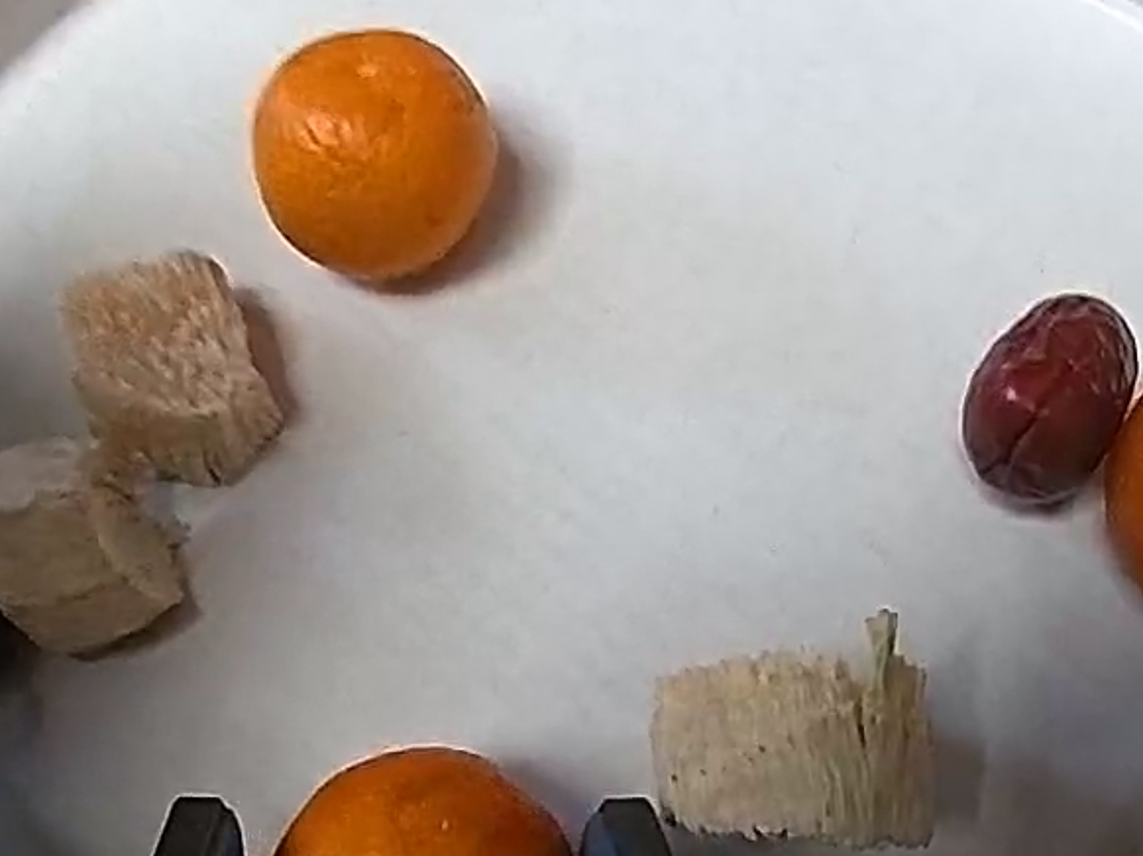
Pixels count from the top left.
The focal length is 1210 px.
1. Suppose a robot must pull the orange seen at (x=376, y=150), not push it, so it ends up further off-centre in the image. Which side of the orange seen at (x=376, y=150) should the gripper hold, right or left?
left
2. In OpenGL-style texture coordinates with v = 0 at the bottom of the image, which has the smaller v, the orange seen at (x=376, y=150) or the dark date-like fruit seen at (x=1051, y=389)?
the dark date-like fruit
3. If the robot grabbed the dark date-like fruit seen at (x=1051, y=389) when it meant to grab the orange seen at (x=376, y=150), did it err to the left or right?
right
